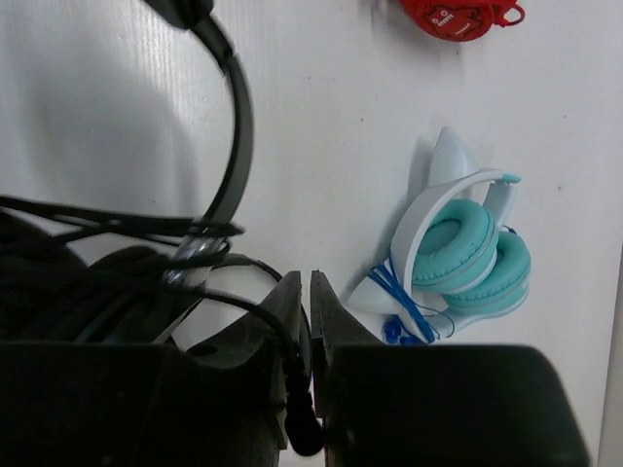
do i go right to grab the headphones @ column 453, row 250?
yes
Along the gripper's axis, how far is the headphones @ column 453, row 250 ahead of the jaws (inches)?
3.9 in
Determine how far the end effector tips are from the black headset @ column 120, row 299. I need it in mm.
73 mm
